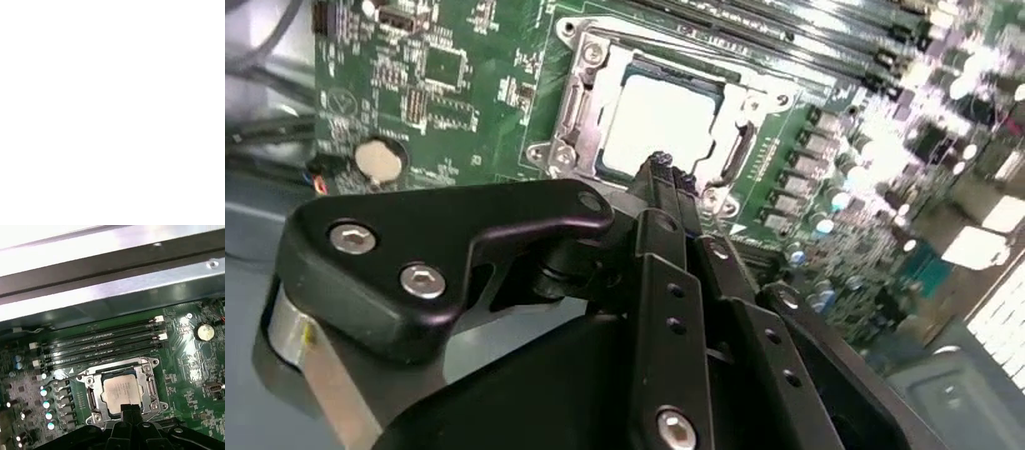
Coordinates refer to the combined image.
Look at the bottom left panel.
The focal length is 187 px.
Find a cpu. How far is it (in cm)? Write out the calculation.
Pixel: (120, 390)
Opposite edges: (103, 399), (138, 388)
Apparent size = √((138 − 103)² + (399 − 388)²) = 37 px
Physical size ≈ 4.4 cm
Depth = focal length × physical size ÷ apparent size = 187 × 4.4 ÷ 37 = 22.2 cm
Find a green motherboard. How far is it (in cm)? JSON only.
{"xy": [191, 361], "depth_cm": 22.7}
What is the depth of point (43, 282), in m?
0.08
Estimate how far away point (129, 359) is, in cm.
22.5
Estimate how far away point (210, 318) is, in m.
0.23
